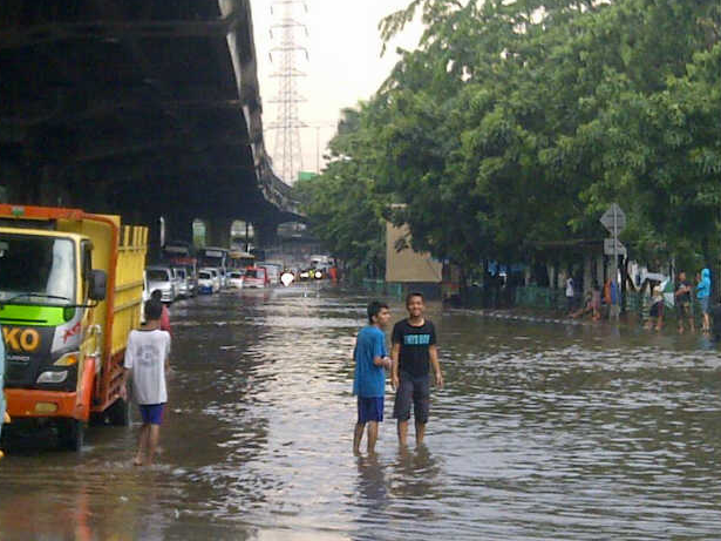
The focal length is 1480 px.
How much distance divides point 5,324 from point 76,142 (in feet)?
148

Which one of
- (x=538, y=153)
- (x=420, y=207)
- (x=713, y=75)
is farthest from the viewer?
(x=420, y=207)

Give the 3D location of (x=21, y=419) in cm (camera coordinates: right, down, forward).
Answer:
(-320, 141, 1401)

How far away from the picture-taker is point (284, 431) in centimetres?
1661

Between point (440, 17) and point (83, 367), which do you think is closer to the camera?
point (83, 367)

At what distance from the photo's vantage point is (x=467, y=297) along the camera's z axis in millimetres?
70949

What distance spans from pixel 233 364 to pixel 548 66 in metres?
27.3

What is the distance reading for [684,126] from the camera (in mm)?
40763

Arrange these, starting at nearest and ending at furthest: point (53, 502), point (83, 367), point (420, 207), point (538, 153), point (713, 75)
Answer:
point (53, 502) < point (83, 367) < point (713, 75) < point (538, 153) < point (420, 207)

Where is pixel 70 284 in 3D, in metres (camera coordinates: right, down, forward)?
(-2.81, 0.14, 14.41)

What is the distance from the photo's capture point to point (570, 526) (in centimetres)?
1055

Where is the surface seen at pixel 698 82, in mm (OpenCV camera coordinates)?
(9348, -5194, 41106)

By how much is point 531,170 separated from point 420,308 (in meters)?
37.0

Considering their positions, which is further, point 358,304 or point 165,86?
point 358,304

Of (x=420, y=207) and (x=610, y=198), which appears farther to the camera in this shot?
(x=420, y=207)

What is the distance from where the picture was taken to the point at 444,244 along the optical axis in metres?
66.6

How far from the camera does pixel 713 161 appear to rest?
4042 cm

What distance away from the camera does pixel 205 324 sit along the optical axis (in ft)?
149

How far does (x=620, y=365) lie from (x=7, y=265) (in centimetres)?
1513

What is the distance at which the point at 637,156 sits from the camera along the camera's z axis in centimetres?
4057

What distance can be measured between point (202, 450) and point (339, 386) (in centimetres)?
743

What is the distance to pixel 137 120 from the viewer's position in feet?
184

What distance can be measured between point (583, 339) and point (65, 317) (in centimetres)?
2401
